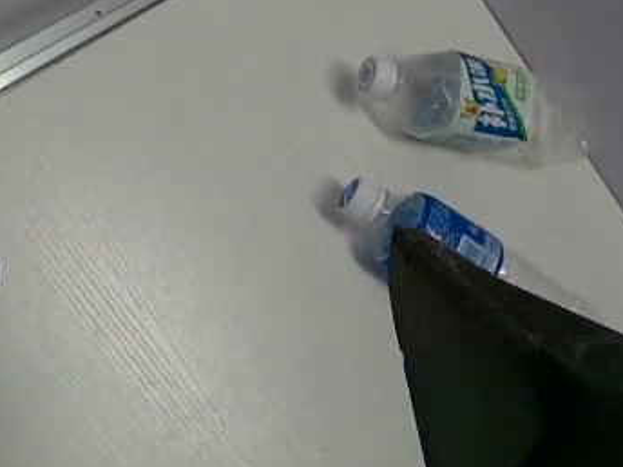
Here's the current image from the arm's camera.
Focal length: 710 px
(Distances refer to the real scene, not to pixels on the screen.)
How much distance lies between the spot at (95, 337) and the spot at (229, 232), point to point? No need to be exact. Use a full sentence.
Measured in 3D, the distance from the spot at (95, 337) to the spot at (229, 232) is 12 centimetres.
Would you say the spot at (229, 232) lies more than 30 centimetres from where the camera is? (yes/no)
yes
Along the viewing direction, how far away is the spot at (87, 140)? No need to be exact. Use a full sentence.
The spot at (87, 140) lies at roughly 46 centimetres from the camera.
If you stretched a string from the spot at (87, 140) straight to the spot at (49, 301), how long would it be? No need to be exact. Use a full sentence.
Between the spot at (87, 140) and the spot at (49, 301), the distance is 11 centimetres.
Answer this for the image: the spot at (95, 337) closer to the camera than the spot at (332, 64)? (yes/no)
yes
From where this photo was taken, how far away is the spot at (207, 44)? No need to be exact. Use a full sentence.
The spot at (207, 44) has a depth from the camera of 51 centimetres.
